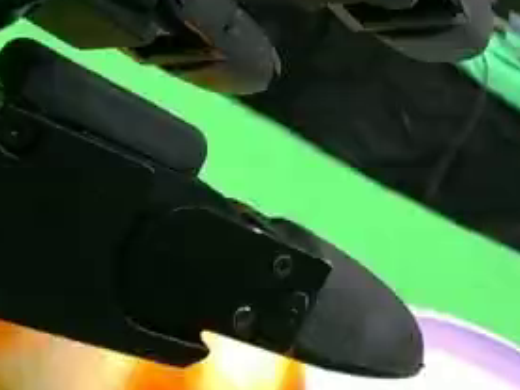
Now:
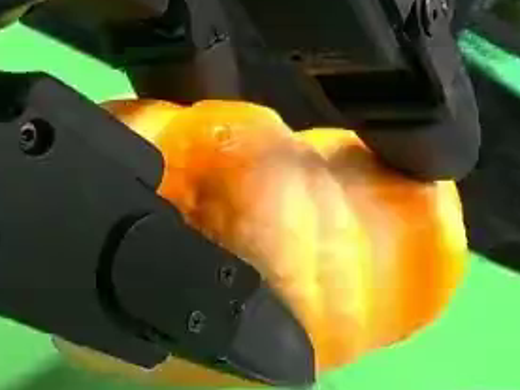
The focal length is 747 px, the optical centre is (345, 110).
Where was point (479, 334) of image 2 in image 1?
[375, 251]
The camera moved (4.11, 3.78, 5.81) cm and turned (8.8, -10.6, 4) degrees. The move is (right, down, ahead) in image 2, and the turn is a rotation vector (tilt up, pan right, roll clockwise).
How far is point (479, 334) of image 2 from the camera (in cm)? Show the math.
In image 1: (375, 251)
Lens distortion: small
Without the rotation = (375, 251) rotated by (-8.8, 10.6, -4) degrees = (535, 373)
Shift in x = 535 − 479 = 56 px
Pixels from centre = 535 − 345 = 190 px
Depth = (focal length × move right − pixels from centre × move ahead) / shift = (747 × 4.11 − 190 × 5.81) / 56 = (3070.17 − 1103.9) / 56 = 1966.27 / 56 = 35.1 cm
